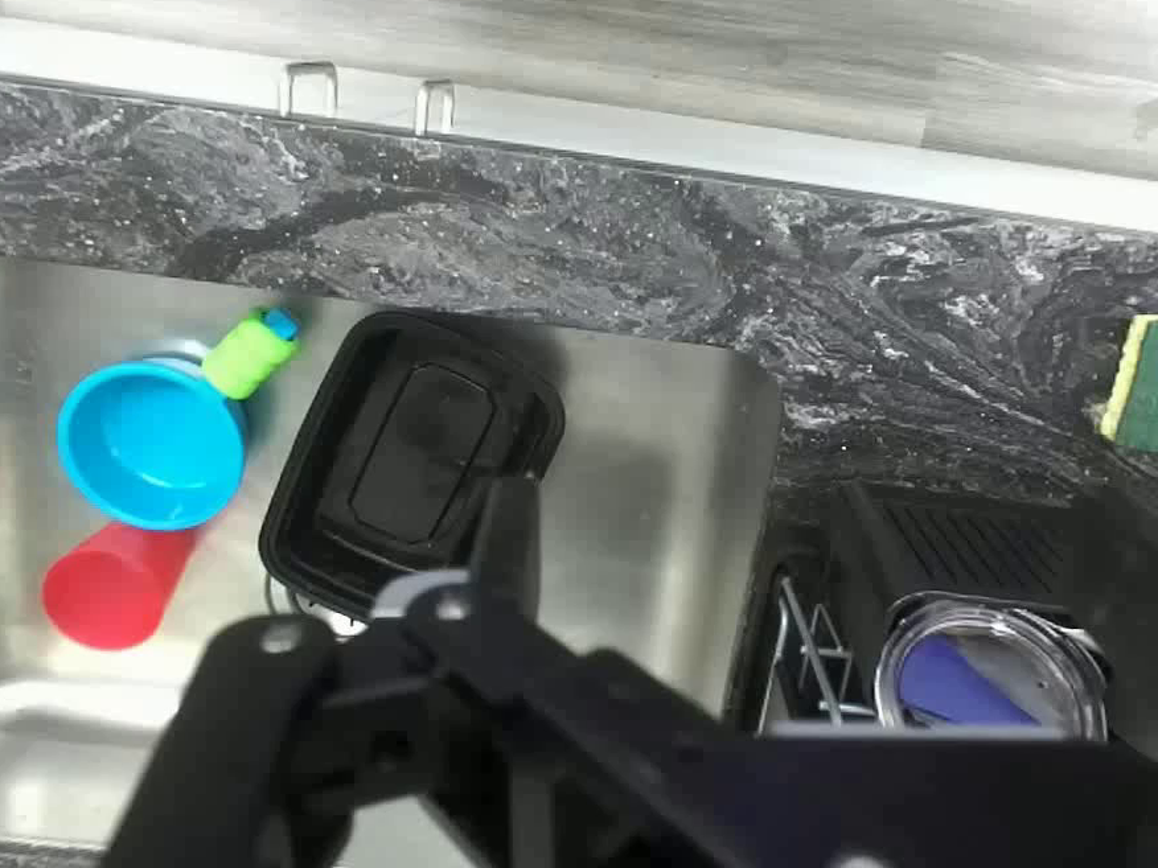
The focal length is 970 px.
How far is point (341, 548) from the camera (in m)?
0.681
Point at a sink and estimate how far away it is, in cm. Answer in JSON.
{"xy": [648, 510], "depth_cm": 70.1}
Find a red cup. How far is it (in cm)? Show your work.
Location: (102, 597)
Edges: (80, 645), (136, 527)
Span in pixels = √((136 − 80)² + (645 − 527)²) = 131 px
Actual span ≈ 8.7 cm
Depth = focal length × actual span / span in pixels = 970 × 8.7 / 131 = 64.4 cm
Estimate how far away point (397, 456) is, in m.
0.675
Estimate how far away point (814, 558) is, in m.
0.496
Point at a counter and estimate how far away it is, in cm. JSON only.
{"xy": [631, 242], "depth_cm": 49.0}
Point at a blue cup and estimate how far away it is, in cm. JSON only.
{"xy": [155, 447], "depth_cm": 66.6}
